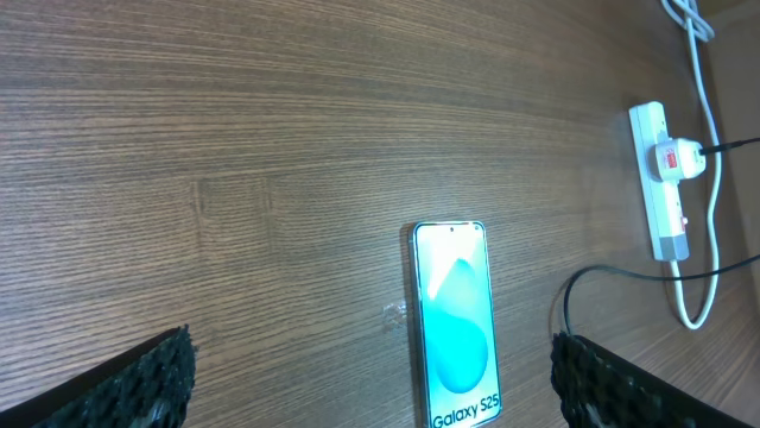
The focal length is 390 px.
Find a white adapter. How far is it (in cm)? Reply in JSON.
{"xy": [671, 161], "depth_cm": 45.1}
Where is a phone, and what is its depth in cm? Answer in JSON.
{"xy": [449, 249], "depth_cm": 27.6}
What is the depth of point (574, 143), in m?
0.41
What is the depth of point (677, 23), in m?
0.65
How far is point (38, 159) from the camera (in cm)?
16.3
